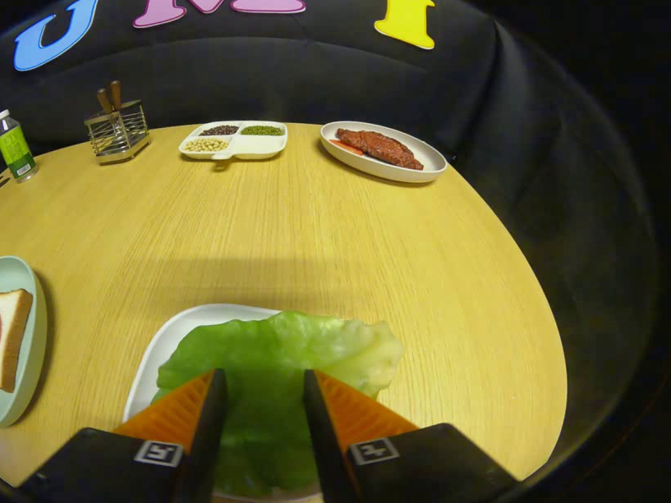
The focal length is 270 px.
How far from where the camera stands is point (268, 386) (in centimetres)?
12.4

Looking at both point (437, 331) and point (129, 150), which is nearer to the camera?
point (437, 331)

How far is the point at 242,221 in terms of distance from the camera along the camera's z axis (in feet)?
0.83

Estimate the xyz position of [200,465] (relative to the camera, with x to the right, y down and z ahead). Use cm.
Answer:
(-3.8, 8.2, 5.2)

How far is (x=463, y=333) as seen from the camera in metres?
0.20

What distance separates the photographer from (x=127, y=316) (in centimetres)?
15.4

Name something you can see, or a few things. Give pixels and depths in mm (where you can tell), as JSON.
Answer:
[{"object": "leafy greens", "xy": [282, 357], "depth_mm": 139}, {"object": "green bottle", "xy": [15, 148]}, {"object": "round wooden table", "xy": [261, 230], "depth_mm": 247}, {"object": "meat slab", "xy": [383, 150], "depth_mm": 377}]

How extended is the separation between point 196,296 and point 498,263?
31.8 centimetres

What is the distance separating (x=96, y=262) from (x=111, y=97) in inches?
11.15

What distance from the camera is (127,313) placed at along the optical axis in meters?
0.16

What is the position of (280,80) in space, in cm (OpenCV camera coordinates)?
(-8.8, -43.5, 47.2)

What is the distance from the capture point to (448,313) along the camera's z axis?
21.3cm

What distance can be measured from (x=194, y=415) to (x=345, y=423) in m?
0.06

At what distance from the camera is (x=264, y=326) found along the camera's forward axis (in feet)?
0.49

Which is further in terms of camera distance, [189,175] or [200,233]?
[189,175]

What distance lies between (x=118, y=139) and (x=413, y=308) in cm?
49.8

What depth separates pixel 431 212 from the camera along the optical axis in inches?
12.64

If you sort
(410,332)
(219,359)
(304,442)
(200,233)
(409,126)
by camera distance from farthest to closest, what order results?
(409,126) > (200,233) > (410,332) > (219,359) > (304,442)
